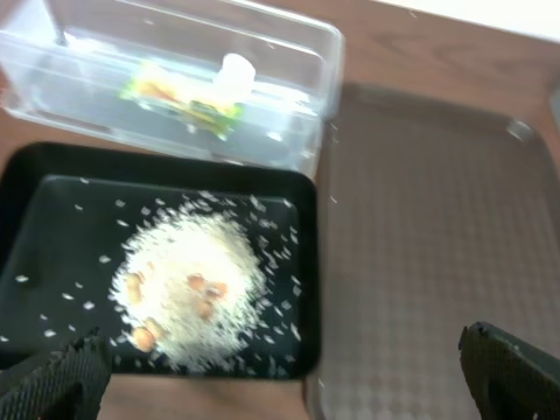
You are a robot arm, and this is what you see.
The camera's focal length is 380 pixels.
Q1. How far back from pixel (482, 333) is pixel (186, 137) along the optical axis? Roughly is fine.
A1. 299 millimeters

Q2. Could you estimate how far pixel (323, 141) is from the camera? Roughly is fine.
A2. 438 millimeters

Q3. Q: distance between pixel (321, 379) and pixel (323, 141)? Roughly is fine.
A3. 253 millimeters

Q4. What's the distance from my viewpoint to pixel (453, 306)? Roughly is fine.
A4. 365 millimeters

Q5. distance camera pixel (147, 182)
Roughly is fine.
A5. 370 millimeters

Q6. Pixel (321, 379) closer than 170 millimeters to the lens? True or false?
A6. false

